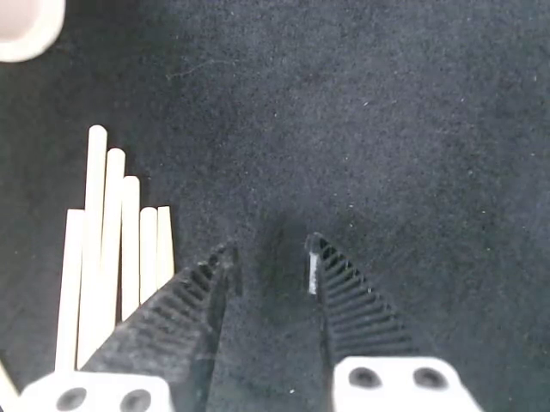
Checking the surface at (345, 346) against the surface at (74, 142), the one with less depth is the surface at (345, 346).
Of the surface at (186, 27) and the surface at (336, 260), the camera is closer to the surface at (336, 260).
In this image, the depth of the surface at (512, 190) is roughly 15.1 cm.
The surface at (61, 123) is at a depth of 14.2 cm.
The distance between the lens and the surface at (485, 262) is 15.1 cm.
